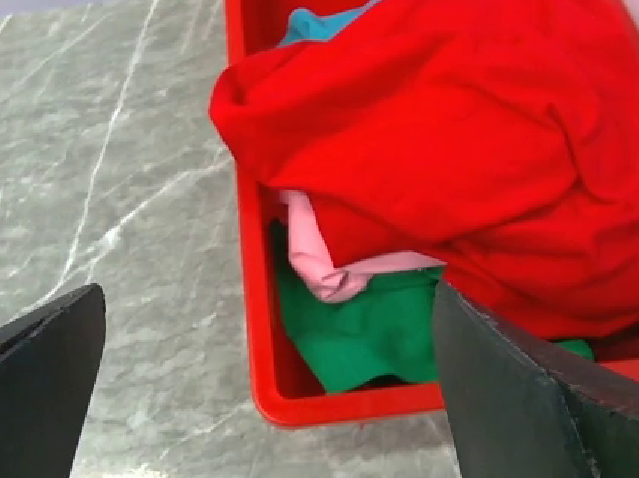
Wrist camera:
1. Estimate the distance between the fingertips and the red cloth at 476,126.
9.5 in.
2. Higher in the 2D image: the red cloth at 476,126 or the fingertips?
The red cloth at 476,126.
